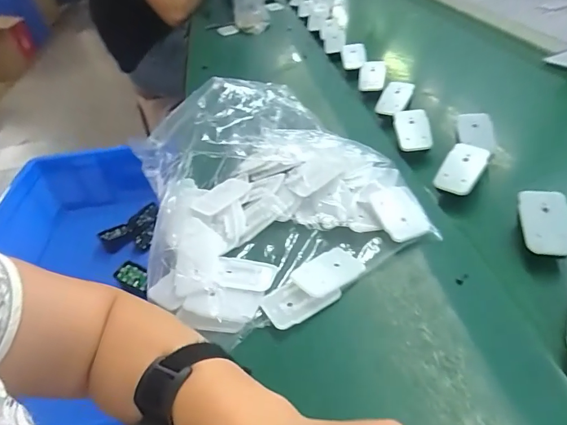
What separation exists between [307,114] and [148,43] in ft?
2.958

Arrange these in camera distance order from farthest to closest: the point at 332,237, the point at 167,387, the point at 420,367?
the point at 332,237
the point at 420,367
the point at 167,387

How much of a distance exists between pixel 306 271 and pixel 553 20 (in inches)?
34.27

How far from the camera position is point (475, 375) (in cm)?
29.0

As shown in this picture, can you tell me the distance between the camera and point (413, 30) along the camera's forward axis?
1.043 meters

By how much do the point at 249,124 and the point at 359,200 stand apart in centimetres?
16.0

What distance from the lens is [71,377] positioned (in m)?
0.319

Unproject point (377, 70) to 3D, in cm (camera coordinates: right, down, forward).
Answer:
(15.6, -23.5, 65.2)

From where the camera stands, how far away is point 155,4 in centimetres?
109.5

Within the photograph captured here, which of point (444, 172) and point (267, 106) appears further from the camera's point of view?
point (267, 106)

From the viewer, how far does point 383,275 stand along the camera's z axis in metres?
0.372

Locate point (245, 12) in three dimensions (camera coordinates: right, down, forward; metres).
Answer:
(-0.088, -0.473, 0.954)

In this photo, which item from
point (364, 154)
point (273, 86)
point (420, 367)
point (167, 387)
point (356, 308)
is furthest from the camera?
point (273, 86)

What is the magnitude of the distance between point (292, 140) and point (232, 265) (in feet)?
0.511

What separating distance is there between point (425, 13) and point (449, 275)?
2.716 ft

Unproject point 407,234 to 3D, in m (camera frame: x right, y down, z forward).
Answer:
(0.126, 0.022, 0.397)

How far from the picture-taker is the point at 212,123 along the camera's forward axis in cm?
48.2

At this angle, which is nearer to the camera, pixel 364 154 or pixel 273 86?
pixel 364 154

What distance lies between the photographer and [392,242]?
39.5cm

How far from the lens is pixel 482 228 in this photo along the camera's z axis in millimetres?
399

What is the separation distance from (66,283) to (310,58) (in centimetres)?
63.9

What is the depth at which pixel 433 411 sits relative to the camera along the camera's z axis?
276mm
